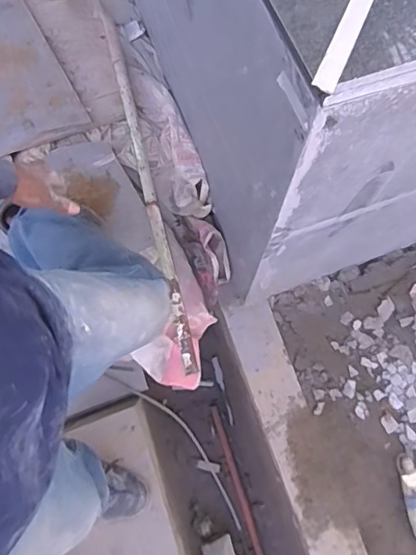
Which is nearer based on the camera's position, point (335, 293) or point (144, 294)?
point (144, 294)

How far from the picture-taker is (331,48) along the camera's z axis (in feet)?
1.64

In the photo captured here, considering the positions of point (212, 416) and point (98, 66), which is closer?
point (98, 66)

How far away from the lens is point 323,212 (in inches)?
33.19

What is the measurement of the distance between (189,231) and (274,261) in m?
0.40

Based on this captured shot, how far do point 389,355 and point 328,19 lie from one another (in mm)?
1037

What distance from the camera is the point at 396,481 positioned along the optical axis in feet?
4.17

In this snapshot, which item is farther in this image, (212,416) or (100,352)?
(212,416)

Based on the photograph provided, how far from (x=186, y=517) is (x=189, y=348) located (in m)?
0.55

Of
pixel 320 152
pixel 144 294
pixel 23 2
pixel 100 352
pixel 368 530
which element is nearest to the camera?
pixel 320 152

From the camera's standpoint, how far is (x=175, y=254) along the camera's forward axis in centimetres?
134.6

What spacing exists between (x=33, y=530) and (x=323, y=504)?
0.82 metres

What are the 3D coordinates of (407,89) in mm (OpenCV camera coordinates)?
(229, -214, 521)

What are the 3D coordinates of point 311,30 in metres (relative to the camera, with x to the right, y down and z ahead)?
(0.116, -0.275, 0.506)

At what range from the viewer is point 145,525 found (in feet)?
4.32

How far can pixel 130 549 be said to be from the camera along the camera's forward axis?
1.30m

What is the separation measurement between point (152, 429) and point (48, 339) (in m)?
1.04

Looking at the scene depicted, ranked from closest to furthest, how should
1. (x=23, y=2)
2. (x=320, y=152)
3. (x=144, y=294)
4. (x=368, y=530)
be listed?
(x=320, y=152) → (x=144, y=294) → (x=368, y=530) → (x=23, y=2)

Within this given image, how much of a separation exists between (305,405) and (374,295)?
35.8cm

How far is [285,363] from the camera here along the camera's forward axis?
136.0 centimetres

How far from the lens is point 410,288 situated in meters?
1.39

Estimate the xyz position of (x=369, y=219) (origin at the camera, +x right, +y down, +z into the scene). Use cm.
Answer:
(33.5, -12.2, 99.0)

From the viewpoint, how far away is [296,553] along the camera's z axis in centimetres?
143.7
